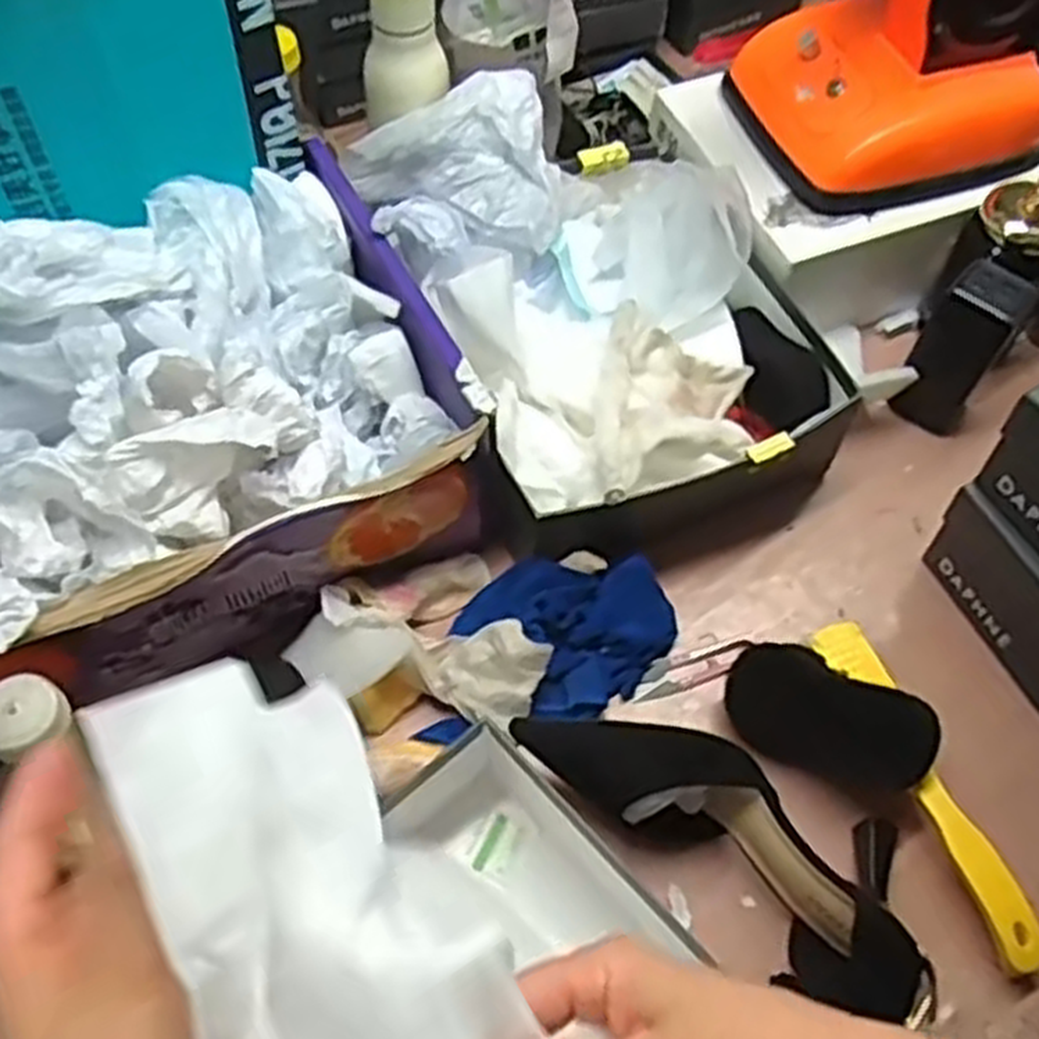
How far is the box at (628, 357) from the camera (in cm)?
78.0
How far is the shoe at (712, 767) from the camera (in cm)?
62.5
